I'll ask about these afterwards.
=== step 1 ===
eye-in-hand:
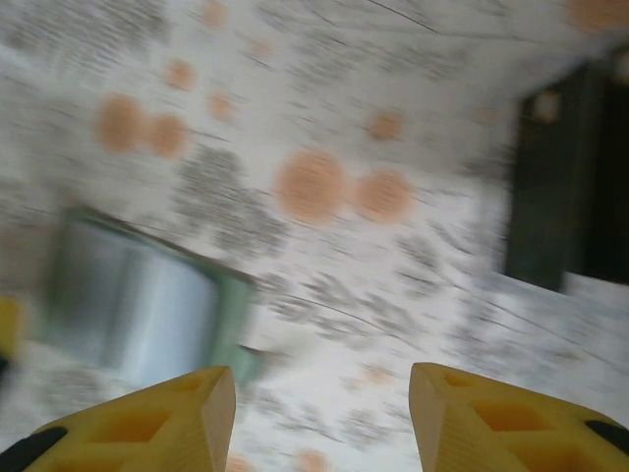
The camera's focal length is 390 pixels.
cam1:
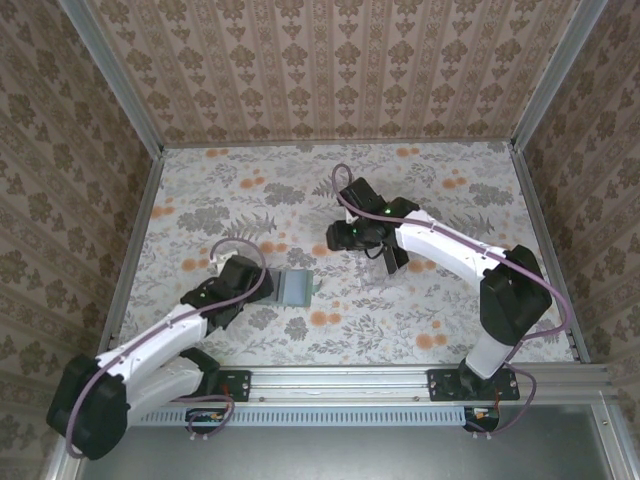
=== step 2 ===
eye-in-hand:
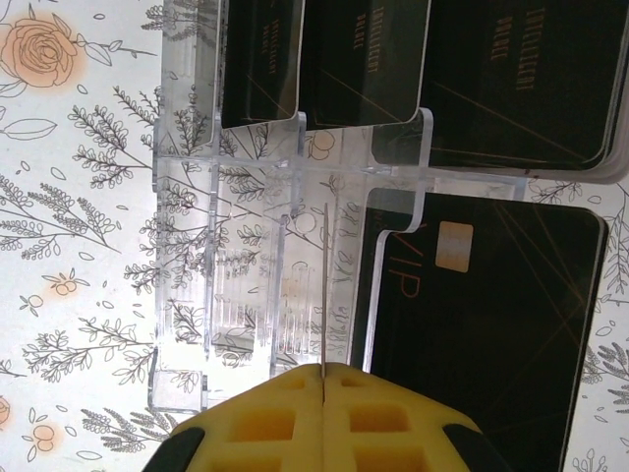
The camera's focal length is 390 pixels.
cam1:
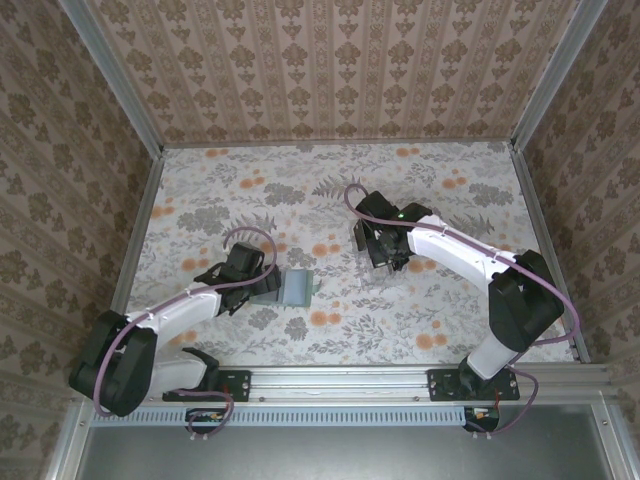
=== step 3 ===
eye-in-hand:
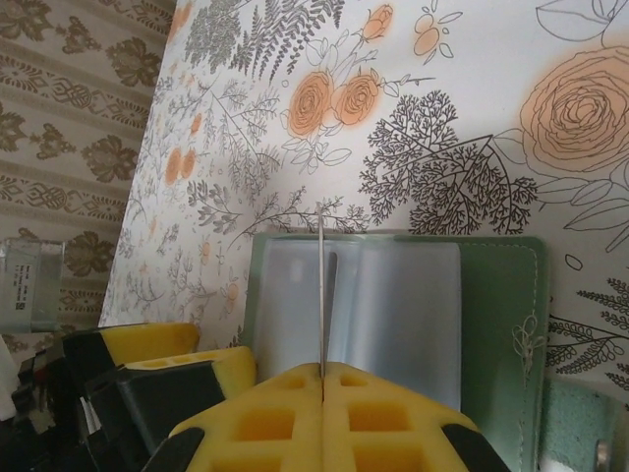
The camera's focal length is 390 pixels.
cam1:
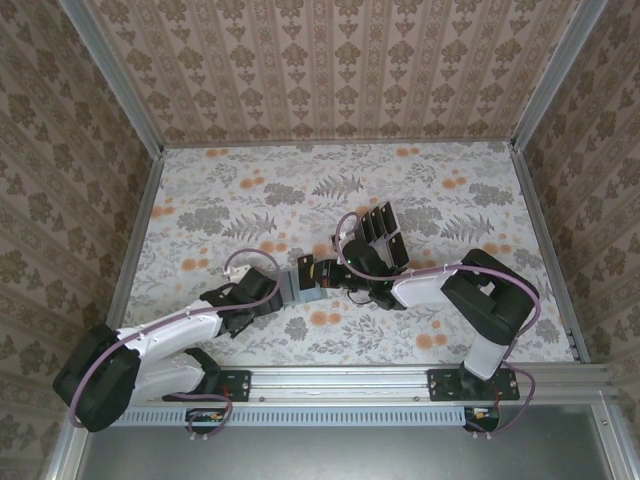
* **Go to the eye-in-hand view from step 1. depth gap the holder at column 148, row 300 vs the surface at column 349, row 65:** 3.6 cm.
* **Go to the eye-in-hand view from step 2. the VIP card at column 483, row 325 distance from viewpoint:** 8.3 cm.
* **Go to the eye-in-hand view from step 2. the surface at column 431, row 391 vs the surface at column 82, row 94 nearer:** The surface at column 431, row 391.
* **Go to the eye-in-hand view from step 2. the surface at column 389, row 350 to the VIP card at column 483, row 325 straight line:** 2.8 cm.
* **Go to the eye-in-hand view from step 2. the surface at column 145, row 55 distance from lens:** 15.8 cm.
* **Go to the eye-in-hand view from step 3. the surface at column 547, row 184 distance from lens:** 12.0 cm.
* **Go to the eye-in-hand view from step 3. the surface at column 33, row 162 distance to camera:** 49.4 cm.
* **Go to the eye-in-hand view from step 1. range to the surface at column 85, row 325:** 27.1 cm.
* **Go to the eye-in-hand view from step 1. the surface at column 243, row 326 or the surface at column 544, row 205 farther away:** The surface at column 243, row 326.
